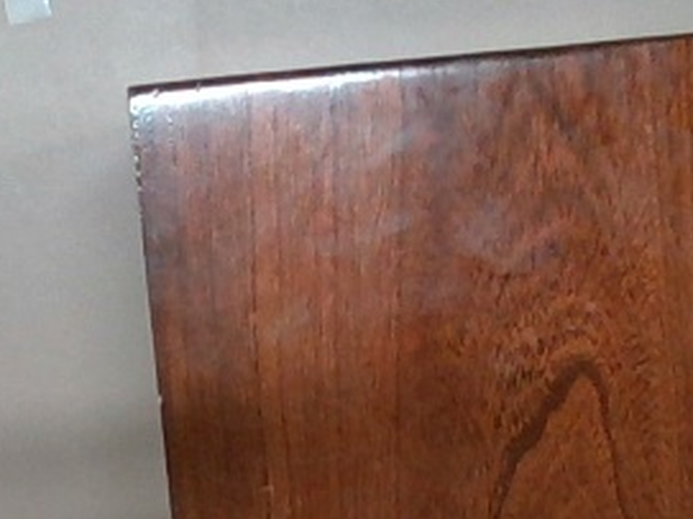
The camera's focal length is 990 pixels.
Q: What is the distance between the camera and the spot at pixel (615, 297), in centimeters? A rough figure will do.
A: That's 38 cm.
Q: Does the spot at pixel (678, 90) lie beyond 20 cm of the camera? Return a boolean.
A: True
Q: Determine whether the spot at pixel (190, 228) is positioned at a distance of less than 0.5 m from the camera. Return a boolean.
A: True
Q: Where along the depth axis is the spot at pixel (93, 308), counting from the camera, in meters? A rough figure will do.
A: That's 0.56 m.
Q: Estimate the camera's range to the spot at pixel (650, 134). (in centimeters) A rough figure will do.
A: It's 38 cm away.
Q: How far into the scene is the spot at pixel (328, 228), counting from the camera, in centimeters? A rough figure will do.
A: Roughly 36 cm.
